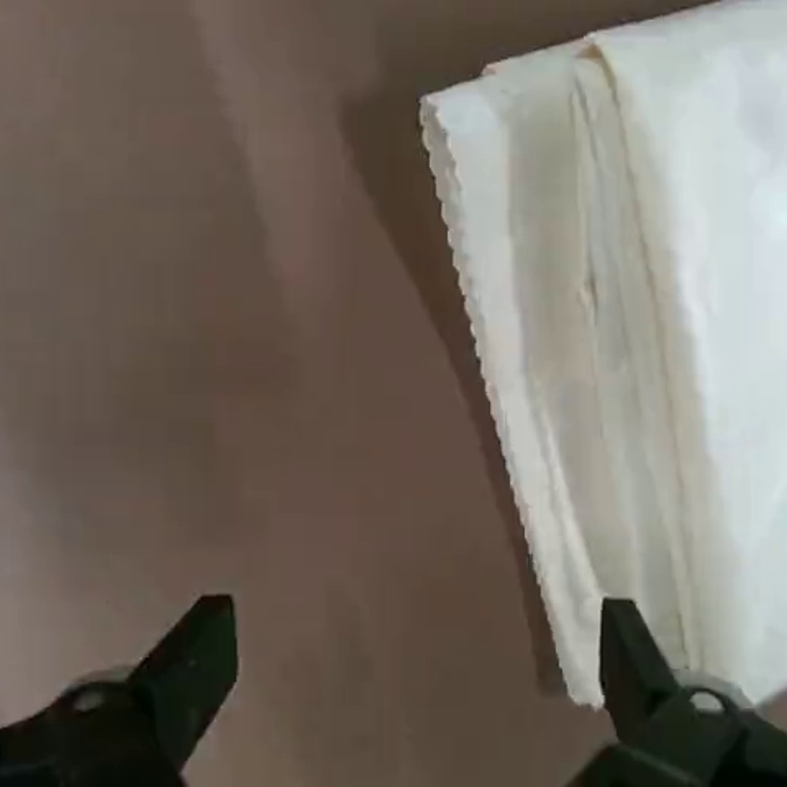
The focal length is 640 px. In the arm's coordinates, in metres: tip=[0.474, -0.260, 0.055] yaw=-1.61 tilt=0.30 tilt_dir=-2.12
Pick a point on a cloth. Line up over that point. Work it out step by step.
Cloth: at (712, 228)
Where the gripper would land: (387, 510)
Offset right in the picture ≈ 0.098 m
Offset up in the picture ≈ 0.090 m
Picture right, in the arm's axes = (cos(yaw), sin(yaw)) = (cos(-1.61), sin(-1.61)) = (-0.039, -0.999)
Picture up, in the arm's axes = (-sin(yaw), cos(yaw)) = (0.999, -0.039)
Move = offset right × picture right + offset up × picture up = 0.098 × (-0.039, -0.999) + 0.090 × (0.999, -0.039) = (0.086, -0.101) m
New position = tip + move = (0.474, -0.260) + (0.086, -0.101) = (0.560, -0.361) m
Length of the move = √(0.086² + (-0.101)²) = 0.133 m
Lined up before moving (within 0.02 m)? 0.133 ≥ 0.02, so no
